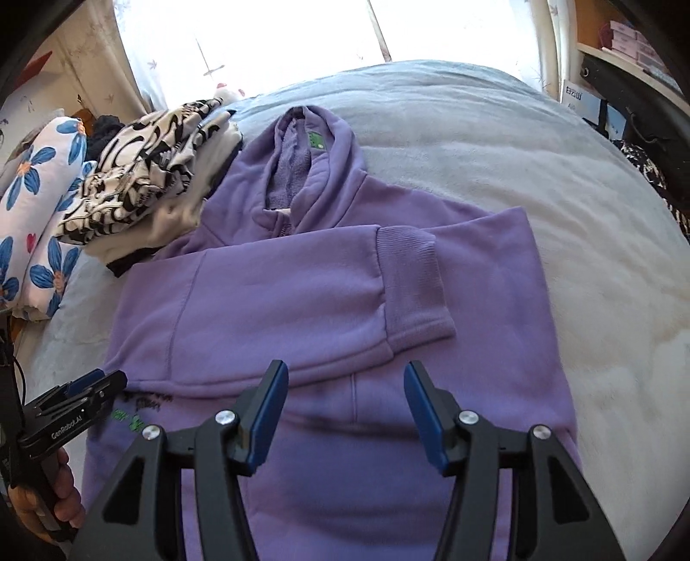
Estimate the distance from the camera to point (167, 130).
1: 40.8 centimeters 2: 19.7 centimeters 3: 28.4 centimeters 4: 58.7 centimeters

3

What depth does the camera see the hoodie at pixel (328, 311) at?
1: 18.5 centimeters 2: 27.3 centimeters

1

Calculate the distance from the hoodie at pixel (328, 311) to point (167, 130).
1: 59.0 centimeters 2: 39.9 centimeters

2

Which has the larger distance to the camera, point (338, 397) or point (174, 272)?
1: point (338, 397) 2: point (174, 272)

2

Depth estimate for point (456, 148), please.
1: 48.0 centimeters 2: 29.5 centimeters 3: 78.2 centimeters 4: 18.1 centimeters

2

For this image, determine the depth of point (302, 316).
1: 30.8 centimeters 2: 18.7 centimeters 3: 11.3 centimeters

2

